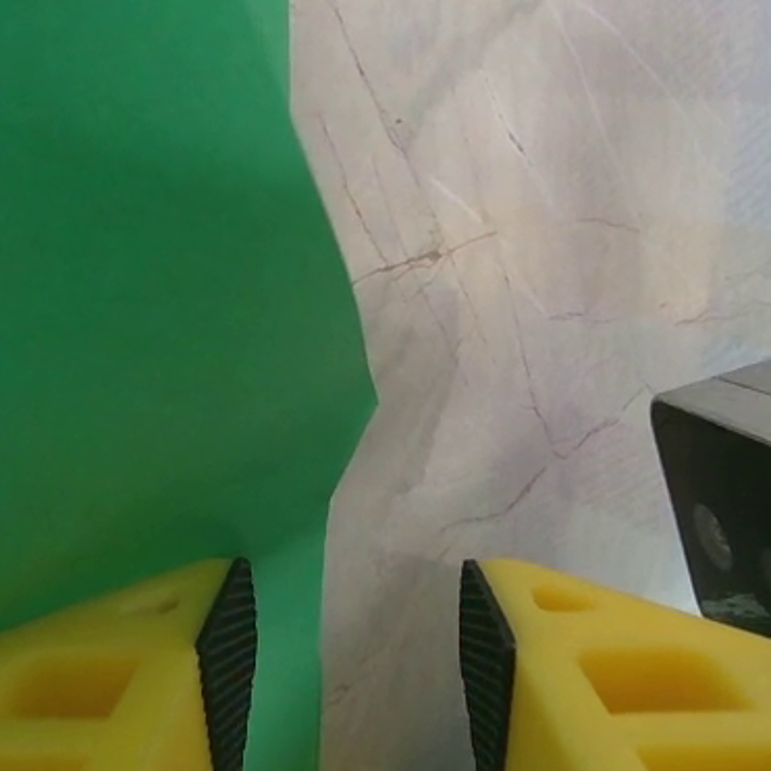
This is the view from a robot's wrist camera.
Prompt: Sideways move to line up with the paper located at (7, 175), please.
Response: Something like 0.029 meters to the left.

